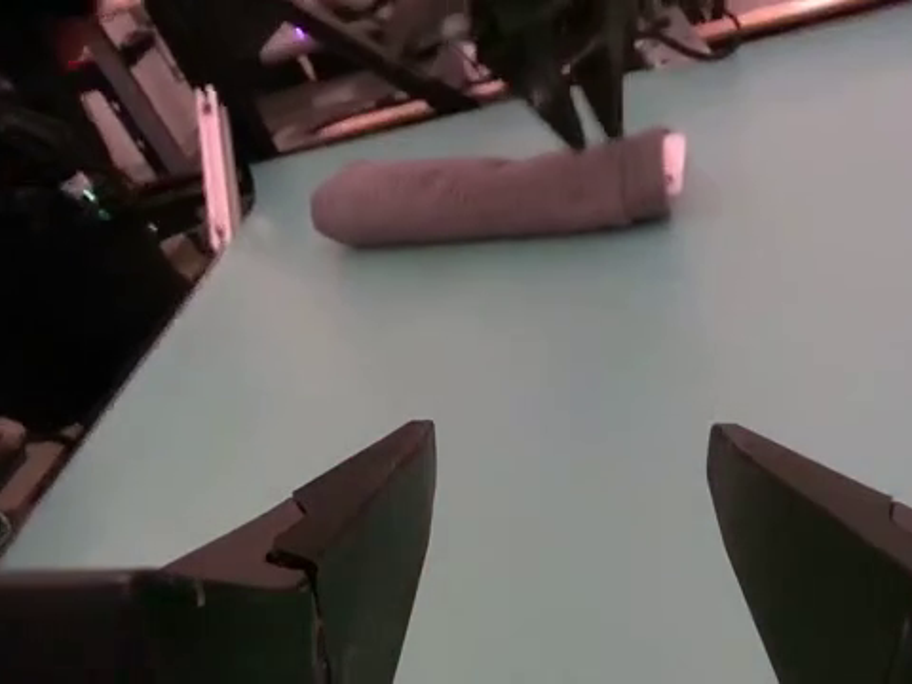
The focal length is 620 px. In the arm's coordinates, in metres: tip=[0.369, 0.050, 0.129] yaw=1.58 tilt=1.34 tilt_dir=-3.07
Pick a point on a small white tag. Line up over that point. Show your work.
Small white tag: at (675, 152)
Where the gripper would land: below the image
Error right in the image ≈ 0.074 m
Error up in the image ≈ 0.279 m
Image right, in the arm's axes = (cos(yaw), sin(yaw)) = (cos(1.58), sin(1.58)) = (-0.009, 1.000)
Image up, in the arm's axes = (-sin(yaw), cos(yaw)) = (-1.000, -0.009)
Move = error right · image right + error up · image up = 0.074 · (-0.009, 1.000) + 0.279 · (-1.000, -0.009) = (-0.280, 0.071) m
Goal = tip + move = (0.369, 0.050) + (-0.280, 0.071) = (0.089, 0.121) m
Length of the move = √((-0.280)² + 0.071²) = 0.289 m
Lined up to begin with (within 0.02 m)? 0.289 ≥ 0.02, so no
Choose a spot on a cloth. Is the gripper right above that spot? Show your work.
Cloth: at (443, 200)
Where the gripper would land: below the image
Error right in the image ≈ -0.073 m
Error up in the image ≈ 0.309 m
Image right, in the arm's axes = (cos(yaw), sin(yaw)) = (cos(1.58), sin(1.58)) = (-0.009, 1.000)
Image up, in the arm's axes = (-sin(yaw), cos(yaw)) = (-1.000, -0.009)
Move = error right · image right + error up · image up = -0.073 · (-0.009, 1.000) + 0.309 · (-1.000, -0.009) = (-0.308, -0.076) m
Goal = tip + move = (0.369, 0.050) + (-0.308, -0.076) = (0.061, -0.026) m
Length of the move = √((-0.308)² + (-0.076)²) = 0.317 m
Lined up (within 0.02 m)? 0.317 ≥ 0.02, so no
